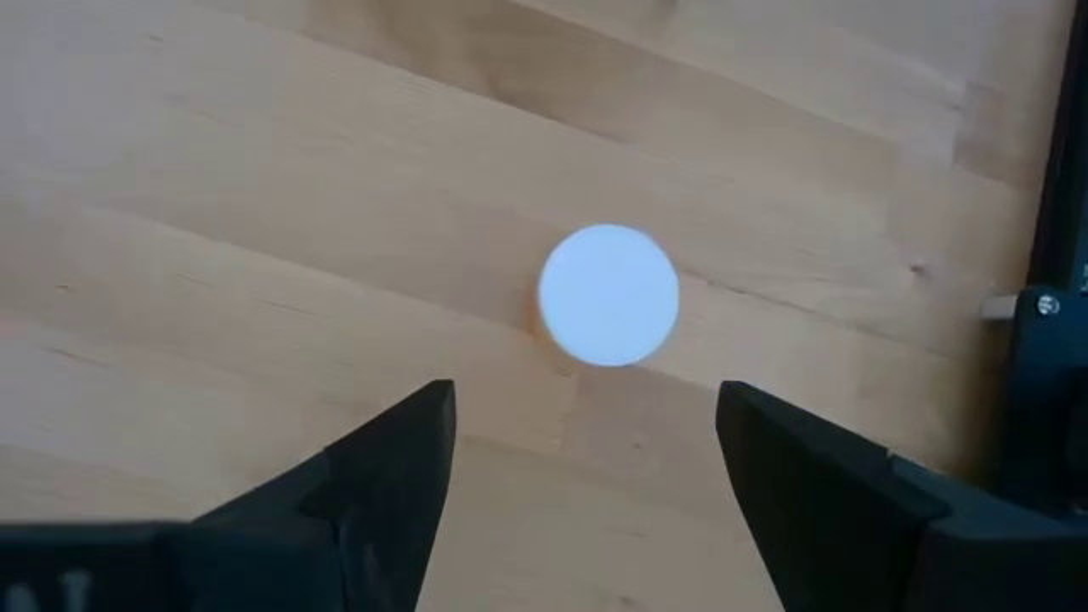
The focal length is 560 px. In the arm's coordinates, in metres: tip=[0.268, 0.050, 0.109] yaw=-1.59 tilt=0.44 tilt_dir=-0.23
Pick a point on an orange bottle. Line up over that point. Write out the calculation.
Orange bottle: at (607, 296)
Going straight down, the gripper lands at: (537, 365)
Gap right in the image ≈ 0.016 m
Gap up in the image ≈ 0.024 m
Image right, in the arm's axes = (cos(yaw), sin(yaw)) = (cos(-1.59), sin(-1.59)) = (-0.019, -1.000)
Image up, in the arm's axes = (-sin(yaw), cos(yaw)) = (1.000, -0.019)
Move = gap right × image right + gap up × image up = 0.016 × (-0.019, -1.000) + 0.024 × (1.000, -0.019) = (0.024, -0.016) m
New position = tip + move = (0.268, 0.050) + (0.024, -0.016) = (0.292, 0.034) m
Distance to move = √(0.024² + (-0.016)²) = 0.029 m
Lined up to begin with (within 0.02 m)? 0.029 ≥ 0.02, so no
